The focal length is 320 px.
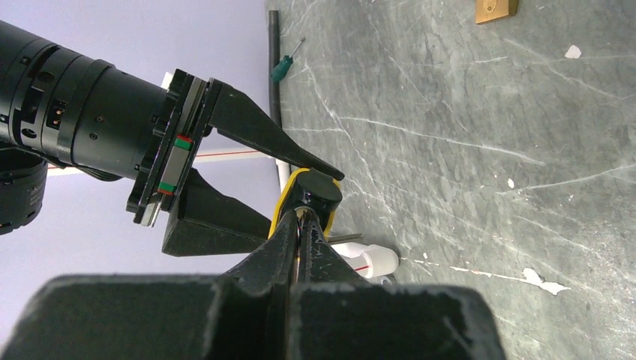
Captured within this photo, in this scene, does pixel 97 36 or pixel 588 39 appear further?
pixel 97 36

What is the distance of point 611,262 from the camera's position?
21.9 cm

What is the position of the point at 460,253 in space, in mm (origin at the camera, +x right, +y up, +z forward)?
(149, -75, 337)

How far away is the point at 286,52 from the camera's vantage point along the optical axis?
2.325 feet

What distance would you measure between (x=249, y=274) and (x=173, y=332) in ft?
0.164

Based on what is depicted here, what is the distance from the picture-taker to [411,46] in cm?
36.6

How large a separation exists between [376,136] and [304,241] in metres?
0.360

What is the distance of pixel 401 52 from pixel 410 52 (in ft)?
0.054

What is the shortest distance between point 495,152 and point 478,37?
10.5 centimetres

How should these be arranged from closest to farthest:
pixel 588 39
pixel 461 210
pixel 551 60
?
1. pixel 588 39
2. pixel 551 60
3. pixel 461 210

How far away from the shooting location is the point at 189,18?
739 millimetres

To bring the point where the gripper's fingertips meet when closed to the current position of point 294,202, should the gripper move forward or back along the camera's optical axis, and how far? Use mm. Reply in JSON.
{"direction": "forward", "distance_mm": 21}

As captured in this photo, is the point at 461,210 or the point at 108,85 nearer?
the point at 108,85

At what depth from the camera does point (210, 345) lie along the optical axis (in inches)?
1.25

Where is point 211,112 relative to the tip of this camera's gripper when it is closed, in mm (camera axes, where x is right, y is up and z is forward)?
(-45, 51, 7)

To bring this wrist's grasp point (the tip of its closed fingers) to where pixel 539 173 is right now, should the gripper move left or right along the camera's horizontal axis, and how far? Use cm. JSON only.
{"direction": "right", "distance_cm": 18.3}

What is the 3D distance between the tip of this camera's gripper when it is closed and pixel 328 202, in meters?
0.027

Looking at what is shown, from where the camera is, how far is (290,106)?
72.6cm

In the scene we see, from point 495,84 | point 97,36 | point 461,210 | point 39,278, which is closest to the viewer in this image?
point 495,84

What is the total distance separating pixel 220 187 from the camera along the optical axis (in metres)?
0.731

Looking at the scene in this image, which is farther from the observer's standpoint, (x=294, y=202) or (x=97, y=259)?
(x=97, y=259)

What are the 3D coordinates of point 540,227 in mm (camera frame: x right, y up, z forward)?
(181, -37, 259)

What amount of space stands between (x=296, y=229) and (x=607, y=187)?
22.5cm

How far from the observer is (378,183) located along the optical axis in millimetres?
454

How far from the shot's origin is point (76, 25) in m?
0.649

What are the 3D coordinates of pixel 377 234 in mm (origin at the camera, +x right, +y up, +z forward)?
(88, -76, 470)

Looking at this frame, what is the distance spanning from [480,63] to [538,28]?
0.052m
